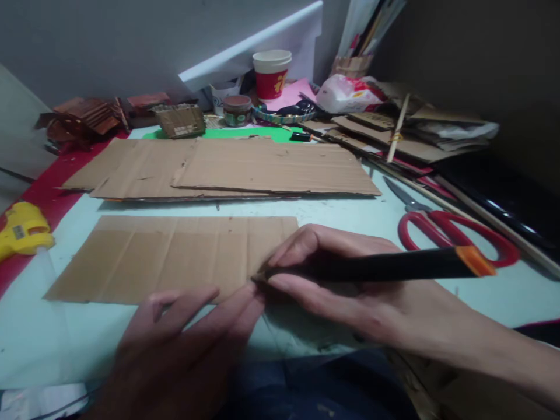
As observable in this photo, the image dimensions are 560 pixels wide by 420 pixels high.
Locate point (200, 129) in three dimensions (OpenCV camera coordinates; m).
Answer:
(-0.157, -0.212, 0.336)

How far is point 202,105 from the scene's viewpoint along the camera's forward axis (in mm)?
423

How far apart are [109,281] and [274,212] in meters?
0.20

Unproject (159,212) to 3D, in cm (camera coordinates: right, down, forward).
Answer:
(-15.6, 0.5, 21.0)

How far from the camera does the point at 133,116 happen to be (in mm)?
362

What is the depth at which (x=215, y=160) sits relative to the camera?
25.5 centimetres

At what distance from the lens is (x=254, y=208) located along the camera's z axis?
234 mm

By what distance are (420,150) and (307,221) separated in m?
0.20

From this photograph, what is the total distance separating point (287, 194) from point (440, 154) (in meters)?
0.21

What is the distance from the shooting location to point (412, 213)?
0.24 m

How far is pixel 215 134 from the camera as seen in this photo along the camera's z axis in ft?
1.18

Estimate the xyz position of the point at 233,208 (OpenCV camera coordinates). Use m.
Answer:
(-0.061, -0.002, 0.231)

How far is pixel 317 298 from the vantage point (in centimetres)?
11.2

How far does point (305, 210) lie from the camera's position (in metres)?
0.24

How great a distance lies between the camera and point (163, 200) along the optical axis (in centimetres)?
20.4

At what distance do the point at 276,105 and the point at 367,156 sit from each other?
0.26 meters
